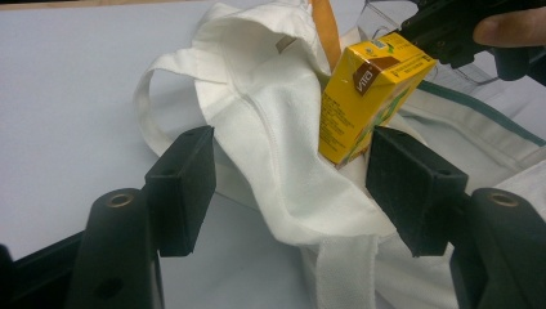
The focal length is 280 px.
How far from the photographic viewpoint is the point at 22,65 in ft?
0.803

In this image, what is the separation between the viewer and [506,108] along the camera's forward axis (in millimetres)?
424

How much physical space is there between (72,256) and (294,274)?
0.503 ft

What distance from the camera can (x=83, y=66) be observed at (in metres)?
0.262

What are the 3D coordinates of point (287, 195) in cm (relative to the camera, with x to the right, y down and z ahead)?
(0.8, 2.3, 16.0)

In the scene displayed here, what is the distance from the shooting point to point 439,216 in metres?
0.077

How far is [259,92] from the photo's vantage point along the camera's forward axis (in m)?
0.184

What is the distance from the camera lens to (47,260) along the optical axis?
0.205ft

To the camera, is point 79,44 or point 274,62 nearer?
point 274,62

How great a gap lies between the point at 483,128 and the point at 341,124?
0.163 meters

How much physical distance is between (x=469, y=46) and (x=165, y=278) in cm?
27.0

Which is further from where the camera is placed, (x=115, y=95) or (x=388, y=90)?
(x=115, y=95)

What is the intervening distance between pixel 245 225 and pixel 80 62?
8.78 inches

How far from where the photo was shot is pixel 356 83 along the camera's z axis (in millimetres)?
185

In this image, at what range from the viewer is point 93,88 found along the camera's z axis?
0.816ft

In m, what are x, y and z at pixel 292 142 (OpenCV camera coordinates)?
(0.012, -0.008, 0.169)

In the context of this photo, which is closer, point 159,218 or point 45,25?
point 159,218

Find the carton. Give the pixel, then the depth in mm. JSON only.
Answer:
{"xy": [370, 90], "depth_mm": 181}
